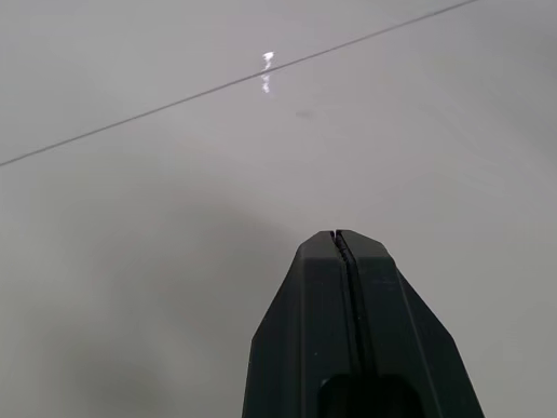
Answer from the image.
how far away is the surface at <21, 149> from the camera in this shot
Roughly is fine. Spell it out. one hundred eighty-six millimetres
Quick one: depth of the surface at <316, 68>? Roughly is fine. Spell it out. two hundred thirty-six millimetres
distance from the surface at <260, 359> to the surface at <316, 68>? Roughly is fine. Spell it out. two hundred two millimetres
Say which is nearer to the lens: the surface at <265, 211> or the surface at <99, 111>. the surface at <265, 211>
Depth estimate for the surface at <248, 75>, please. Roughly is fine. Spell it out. two hundred twenty-nine millimetres
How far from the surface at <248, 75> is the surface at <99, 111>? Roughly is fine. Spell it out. seventy-eight millimetres
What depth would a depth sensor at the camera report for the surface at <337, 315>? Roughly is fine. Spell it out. sixty-four millimetres
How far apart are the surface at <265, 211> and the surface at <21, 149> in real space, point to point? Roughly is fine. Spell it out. one hundred ten millimetres
